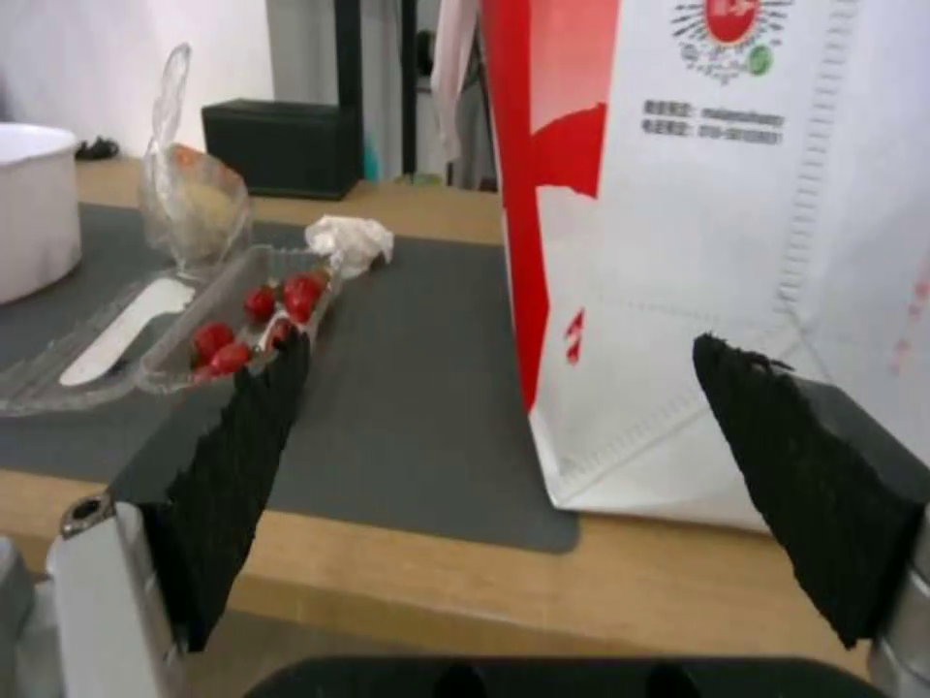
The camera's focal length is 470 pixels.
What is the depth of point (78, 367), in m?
0.340
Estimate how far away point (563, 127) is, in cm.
23.1
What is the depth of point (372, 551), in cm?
24.4
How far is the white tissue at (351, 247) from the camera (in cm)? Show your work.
True size ≈ 9.0 cm
Edges: (309, 247), (392, 247)
Size in the image = 392 - 309 = 83 px
Distance = focal length · true size / size in the image = 470 · 9.0 / 83 = 51.0 cm
